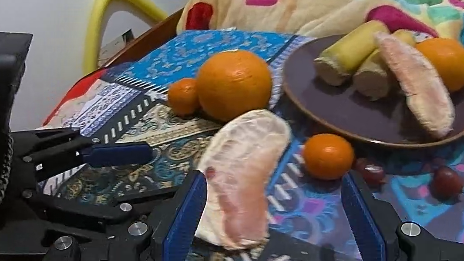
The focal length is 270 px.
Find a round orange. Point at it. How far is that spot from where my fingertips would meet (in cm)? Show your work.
Where the fingertips would meet: pixel (274, 185), depth ~ 12.9 cm
Round orange: pixel (329, 155), depth ~ 16.4 cm
Ahead = object depth - fingertip depth = 16.4 - 12.9 = 3.5 cm
Right of the fingertips ~ 3.5 cm
Down from the fingertips ~ -0.9 cm
Distance = sqrt(ahead**2 + right**2 + down**2) = sqrt(3.5**2 + 3.5**2 + (-0.9)**2) = 5.0 cm
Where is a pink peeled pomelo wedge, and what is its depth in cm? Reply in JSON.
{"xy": [428, 100], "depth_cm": 17.3}
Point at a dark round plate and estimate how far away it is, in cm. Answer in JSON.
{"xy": [384, 122], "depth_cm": 20.7}
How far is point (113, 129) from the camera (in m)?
0.244
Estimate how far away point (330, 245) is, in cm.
14.0
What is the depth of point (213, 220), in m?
0.146
